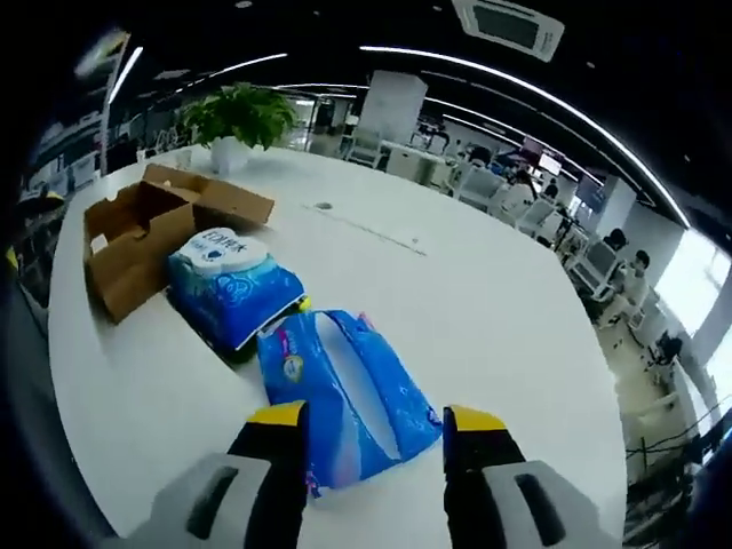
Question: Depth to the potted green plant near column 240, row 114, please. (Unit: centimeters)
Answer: 47.5 cm

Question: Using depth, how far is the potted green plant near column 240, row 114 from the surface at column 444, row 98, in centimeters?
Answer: 607.4 cm

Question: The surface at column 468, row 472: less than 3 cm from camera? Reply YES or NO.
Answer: NO

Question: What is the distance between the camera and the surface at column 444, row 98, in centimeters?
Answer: 430.2 cm

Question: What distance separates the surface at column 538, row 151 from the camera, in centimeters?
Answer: 219.5 cm

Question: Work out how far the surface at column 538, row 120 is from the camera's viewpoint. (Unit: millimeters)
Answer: 3479 mm

